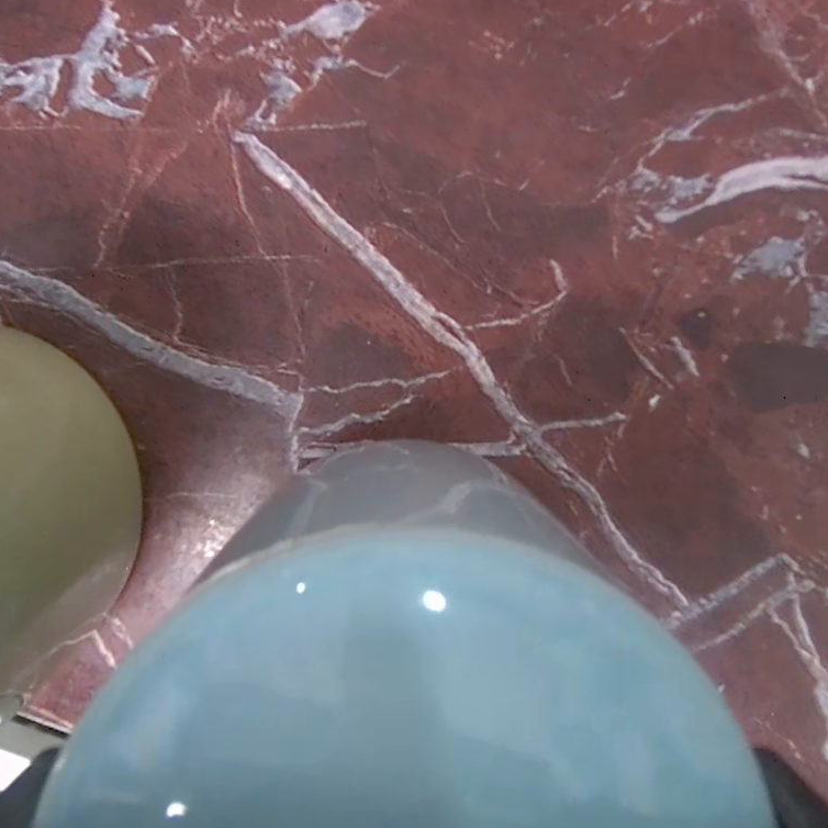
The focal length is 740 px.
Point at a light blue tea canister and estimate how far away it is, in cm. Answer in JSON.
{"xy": [407, 801], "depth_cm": 6.8}
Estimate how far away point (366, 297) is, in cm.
17.2
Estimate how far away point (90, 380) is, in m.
0.172
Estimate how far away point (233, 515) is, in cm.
17.6
